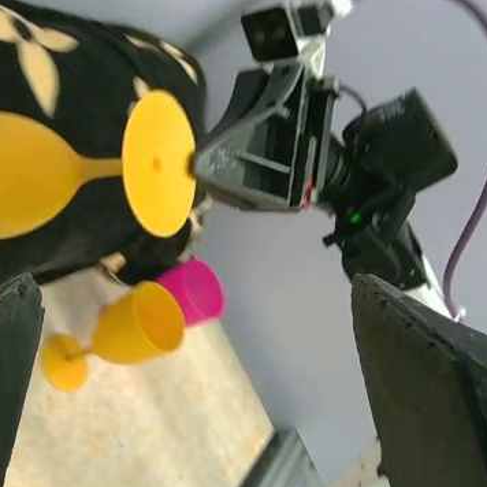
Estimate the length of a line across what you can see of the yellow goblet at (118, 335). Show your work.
Physical span ≈ 18.7 cm
Opposite edges: (44, 373), (178, 306)
Span in pixels = √((178 - 44)² + (373 - 306)²) = 150 px
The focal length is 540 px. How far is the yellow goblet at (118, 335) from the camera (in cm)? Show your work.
Depth = focal length · physical span / span in pixels = 540 · 18.7 / 150 = 67.3 cm
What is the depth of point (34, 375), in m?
0.634
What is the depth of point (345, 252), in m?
0.431
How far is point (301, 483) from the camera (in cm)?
97.6
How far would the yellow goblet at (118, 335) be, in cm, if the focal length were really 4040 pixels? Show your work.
Depth = focal length · physical span / span in pixels = 4040 · 18.7 / 150 = 503.7 cm
